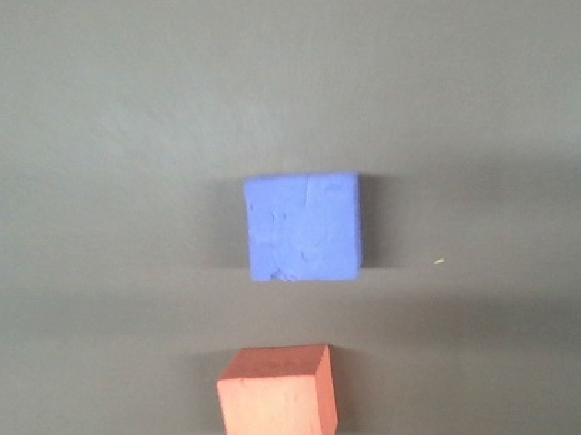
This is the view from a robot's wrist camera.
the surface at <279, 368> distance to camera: 0.341 metres
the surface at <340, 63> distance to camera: 0.354 metres
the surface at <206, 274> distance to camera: 0.383 metres
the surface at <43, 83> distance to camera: 0.387 metres
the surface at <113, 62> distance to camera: 0.378 metres
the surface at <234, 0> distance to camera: 0.361 metres
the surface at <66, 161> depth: 0.391 metres
